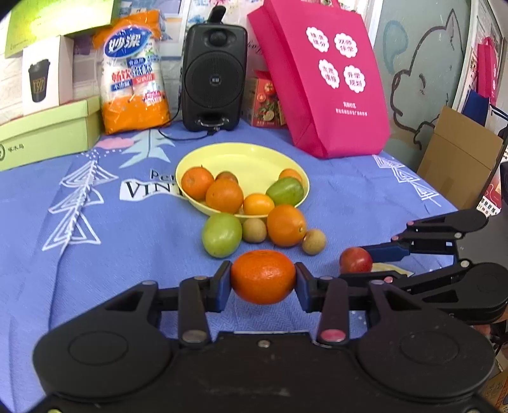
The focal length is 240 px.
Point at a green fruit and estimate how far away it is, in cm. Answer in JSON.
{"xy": [285, 191], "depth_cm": 27.9}
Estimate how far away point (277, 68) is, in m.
0.424
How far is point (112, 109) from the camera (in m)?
0.363
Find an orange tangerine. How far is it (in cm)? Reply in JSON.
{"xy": [263, 275], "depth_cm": 12.6}
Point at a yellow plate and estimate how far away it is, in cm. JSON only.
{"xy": [251, 159], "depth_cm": 38.7}
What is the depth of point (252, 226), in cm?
23.3
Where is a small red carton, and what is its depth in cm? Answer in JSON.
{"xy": [265, 102], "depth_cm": 48.0}
